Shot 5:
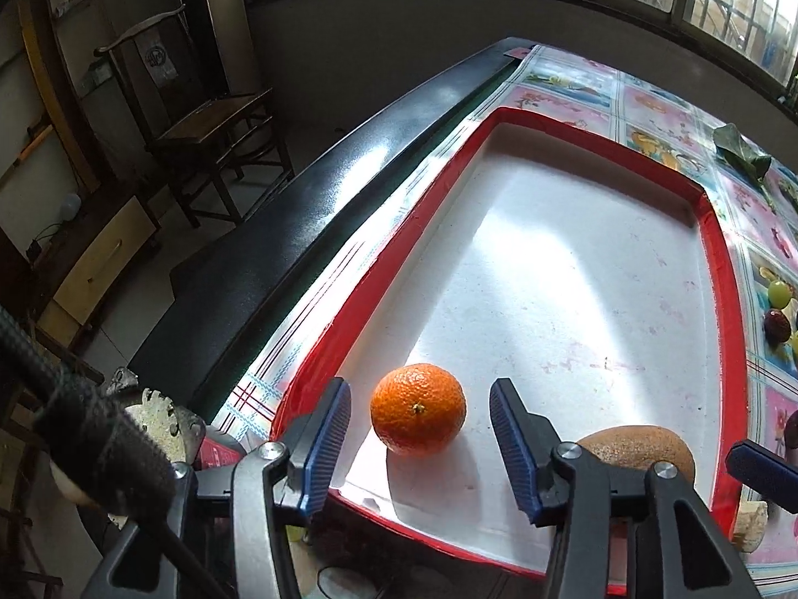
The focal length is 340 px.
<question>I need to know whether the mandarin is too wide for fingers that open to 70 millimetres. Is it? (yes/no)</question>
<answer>no</answer>
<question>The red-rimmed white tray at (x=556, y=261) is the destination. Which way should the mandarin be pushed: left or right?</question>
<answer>right</answer>
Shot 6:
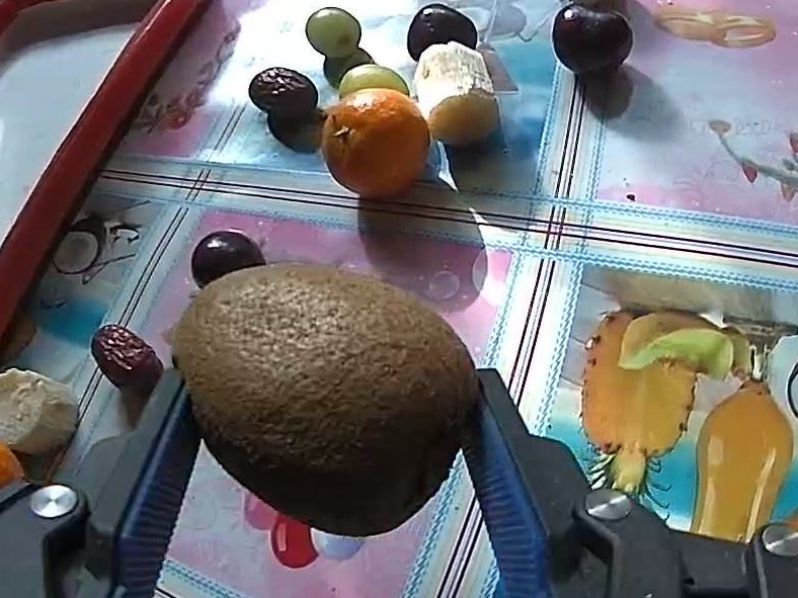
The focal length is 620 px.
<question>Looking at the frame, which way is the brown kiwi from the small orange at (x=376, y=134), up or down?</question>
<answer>down</answer>
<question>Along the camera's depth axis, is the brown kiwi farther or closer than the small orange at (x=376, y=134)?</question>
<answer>closer</answer>
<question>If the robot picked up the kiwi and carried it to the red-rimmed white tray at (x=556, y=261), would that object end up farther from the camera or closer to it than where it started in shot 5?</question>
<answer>farther</answer>
